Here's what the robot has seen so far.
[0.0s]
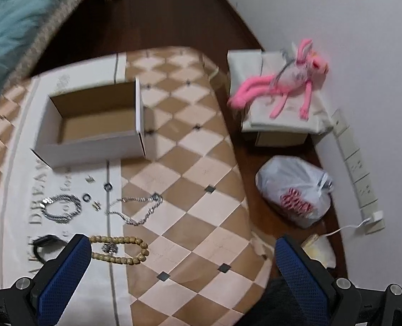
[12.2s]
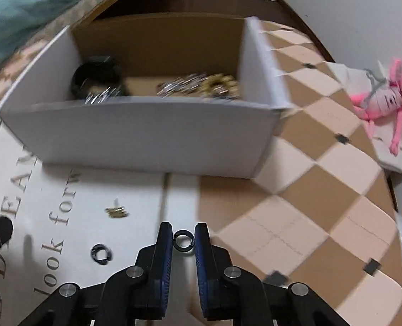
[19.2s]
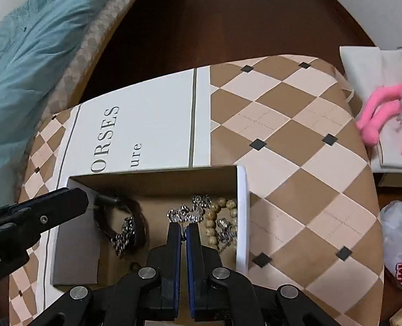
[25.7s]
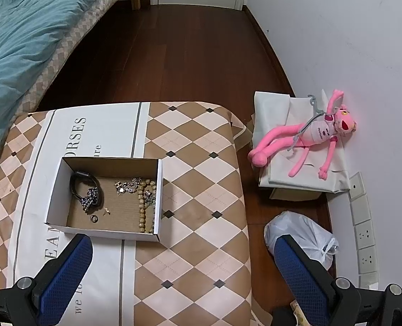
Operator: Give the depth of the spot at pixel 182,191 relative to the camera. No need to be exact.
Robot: 15 inches.
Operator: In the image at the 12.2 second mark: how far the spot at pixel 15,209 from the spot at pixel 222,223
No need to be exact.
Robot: 7 inches.
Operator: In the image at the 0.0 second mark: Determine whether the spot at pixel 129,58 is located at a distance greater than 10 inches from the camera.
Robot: Yes.
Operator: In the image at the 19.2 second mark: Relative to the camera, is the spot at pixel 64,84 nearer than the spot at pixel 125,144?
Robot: No.
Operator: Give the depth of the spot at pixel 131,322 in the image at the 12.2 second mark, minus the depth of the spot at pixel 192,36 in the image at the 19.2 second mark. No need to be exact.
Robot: -40 inches.
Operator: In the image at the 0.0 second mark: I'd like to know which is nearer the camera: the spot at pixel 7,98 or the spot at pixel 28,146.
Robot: The spot at pixel 28,146.
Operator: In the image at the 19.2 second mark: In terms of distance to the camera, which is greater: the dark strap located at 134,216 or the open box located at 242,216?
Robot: The dark strap.
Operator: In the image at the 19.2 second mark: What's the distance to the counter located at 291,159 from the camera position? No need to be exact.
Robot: 8 inches.
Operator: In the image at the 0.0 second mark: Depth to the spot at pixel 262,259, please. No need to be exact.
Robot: 12 inches.
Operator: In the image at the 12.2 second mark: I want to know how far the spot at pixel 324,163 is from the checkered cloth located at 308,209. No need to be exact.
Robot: 2 inches.
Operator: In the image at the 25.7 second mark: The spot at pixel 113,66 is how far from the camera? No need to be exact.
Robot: 47 inches.
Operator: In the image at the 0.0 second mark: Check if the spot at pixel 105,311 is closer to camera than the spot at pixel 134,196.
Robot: Yes.
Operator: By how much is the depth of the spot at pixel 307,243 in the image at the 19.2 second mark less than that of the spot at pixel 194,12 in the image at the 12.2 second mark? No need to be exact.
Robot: 46 inches.
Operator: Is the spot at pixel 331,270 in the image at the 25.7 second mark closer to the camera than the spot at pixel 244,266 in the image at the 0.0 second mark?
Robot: No.
